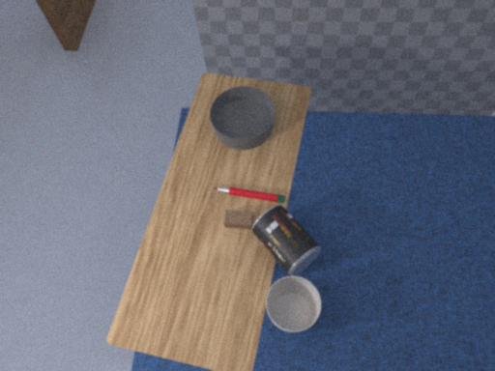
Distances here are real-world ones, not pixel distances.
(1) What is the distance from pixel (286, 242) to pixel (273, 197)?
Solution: 0.13 m.
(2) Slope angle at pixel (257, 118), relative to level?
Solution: 0°.
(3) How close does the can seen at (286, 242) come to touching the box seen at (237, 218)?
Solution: 0.01 m.
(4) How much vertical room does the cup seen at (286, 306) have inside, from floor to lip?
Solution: 0.06 m.
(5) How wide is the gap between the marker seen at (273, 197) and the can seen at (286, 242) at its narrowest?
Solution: 0.03 m.
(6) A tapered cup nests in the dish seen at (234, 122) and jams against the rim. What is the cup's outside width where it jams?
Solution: 0.14 m.
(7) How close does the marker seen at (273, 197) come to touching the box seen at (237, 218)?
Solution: 0.03 m.
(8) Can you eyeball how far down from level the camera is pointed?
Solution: 62°.
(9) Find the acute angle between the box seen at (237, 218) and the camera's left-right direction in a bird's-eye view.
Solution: 6°.
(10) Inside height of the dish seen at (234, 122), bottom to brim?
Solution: 0.04 m.
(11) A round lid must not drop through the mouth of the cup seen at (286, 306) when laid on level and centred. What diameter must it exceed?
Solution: 0.09 m.
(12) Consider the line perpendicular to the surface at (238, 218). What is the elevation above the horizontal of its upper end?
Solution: 88°.
